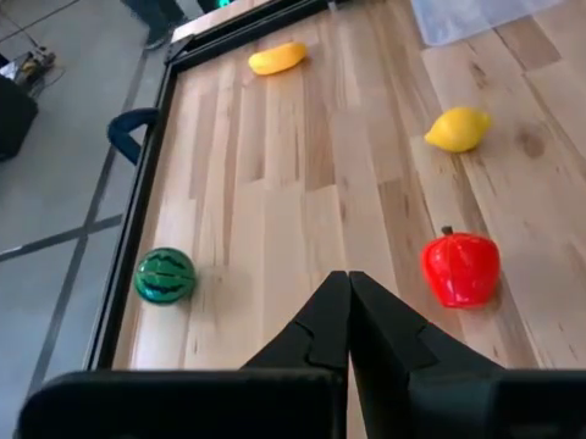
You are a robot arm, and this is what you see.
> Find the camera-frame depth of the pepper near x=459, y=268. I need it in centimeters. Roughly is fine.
29 cm
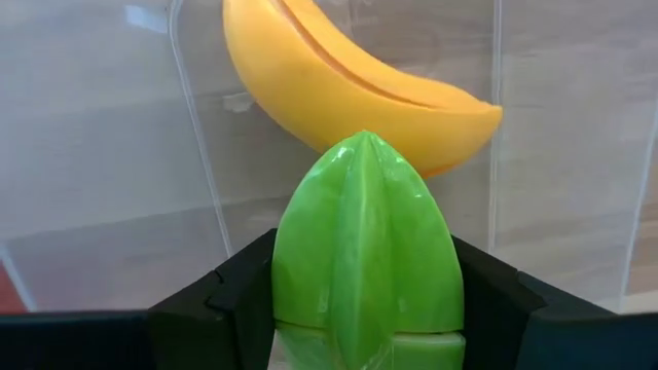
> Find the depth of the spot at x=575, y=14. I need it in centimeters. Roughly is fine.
13 cm
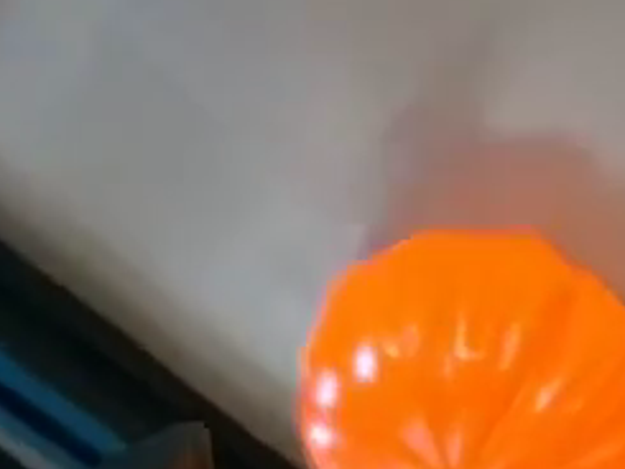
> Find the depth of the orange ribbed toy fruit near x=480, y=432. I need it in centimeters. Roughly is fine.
10 cm
